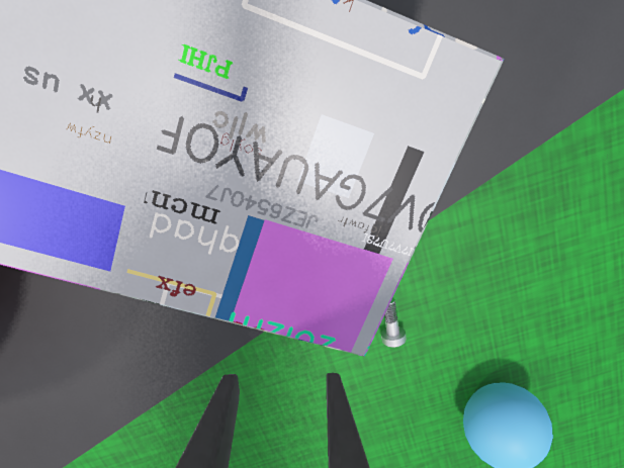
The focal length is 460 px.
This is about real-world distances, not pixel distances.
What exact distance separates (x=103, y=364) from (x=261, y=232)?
14.5 centimetres

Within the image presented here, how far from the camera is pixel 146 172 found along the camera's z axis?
104 mm

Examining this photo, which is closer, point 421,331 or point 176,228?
point 176,228

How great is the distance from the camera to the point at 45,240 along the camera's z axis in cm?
10.8

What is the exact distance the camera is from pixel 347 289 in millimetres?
119

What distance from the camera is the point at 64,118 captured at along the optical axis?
98 mm

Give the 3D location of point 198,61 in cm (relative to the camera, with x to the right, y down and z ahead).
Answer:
(-2.4, -3.6, 9.6)

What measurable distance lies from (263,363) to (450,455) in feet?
0.398

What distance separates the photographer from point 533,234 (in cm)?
20.7

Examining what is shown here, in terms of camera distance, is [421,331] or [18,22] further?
[421,331]

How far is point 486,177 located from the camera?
0.637 feet

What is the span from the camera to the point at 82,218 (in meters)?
0.107

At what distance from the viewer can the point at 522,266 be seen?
0.213 m

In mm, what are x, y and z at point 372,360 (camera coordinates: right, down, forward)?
(30, 62, 226)

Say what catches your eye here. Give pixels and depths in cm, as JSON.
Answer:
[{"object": "bolt", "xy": [392, 328], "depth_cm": 20.9}, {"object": "ball", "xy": [508, 427], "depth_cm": 20.4}, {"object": "box", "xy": [227, 150], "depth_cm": 10.4}]

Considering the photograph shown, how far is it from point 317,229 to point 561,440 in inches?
9.12

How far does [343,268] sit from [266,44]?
0.055 m

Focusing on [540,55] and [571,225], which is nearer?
[540,55]
